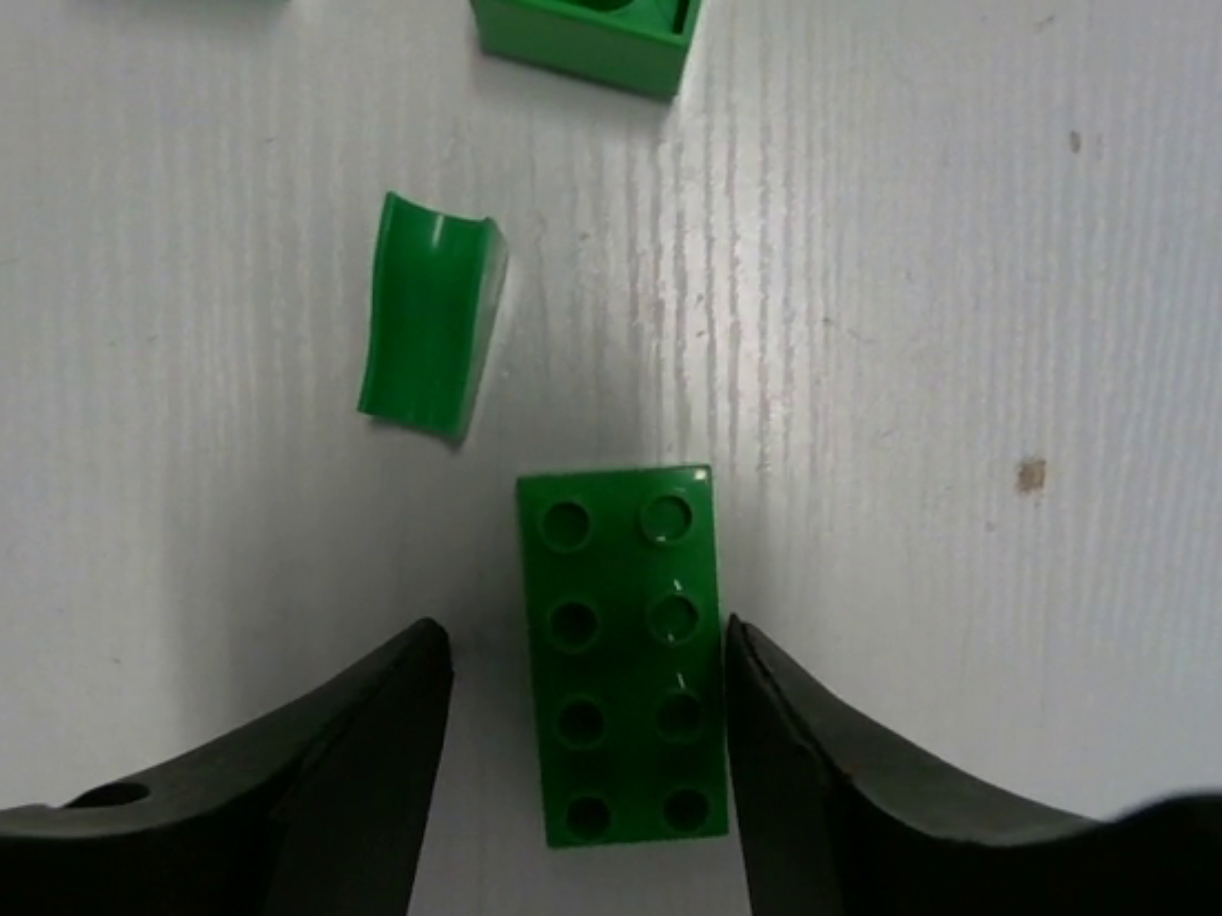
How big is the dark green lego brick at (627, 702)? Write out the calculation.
Physical size ≈ 6.3 cm
Edges: (613, 473), (637, 841)
Size in the image = √((637 - 613)² + (841 - 473)²) = 369 px
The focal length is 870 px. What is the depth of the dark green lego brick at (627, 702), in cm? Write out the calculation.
Depth = focal length · physical size / size in the image = 870 · 6.3 / 369 = 14.9 cm
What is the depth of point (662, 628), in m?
0.144
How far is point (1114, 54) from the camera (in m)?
0.141
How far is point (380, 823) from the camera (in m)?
0.112
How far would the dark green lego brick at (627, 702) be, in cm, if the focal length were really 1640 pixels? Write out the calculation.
Depth = focal length · physical size / size in the image = 1640 · 6.3 / 369 = 28.0 cm
